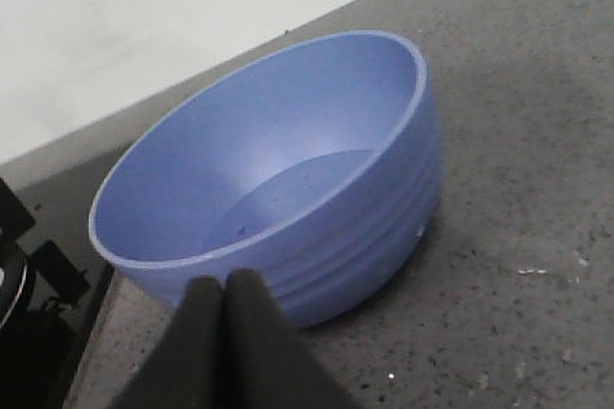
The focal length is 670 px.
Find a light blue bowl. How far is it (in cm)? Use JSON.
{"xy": [297, 171], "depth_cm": 33.7}
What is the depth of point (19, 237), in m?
0.45
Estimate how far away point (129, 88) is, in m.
0.62
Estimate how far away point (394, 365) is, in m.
0.23
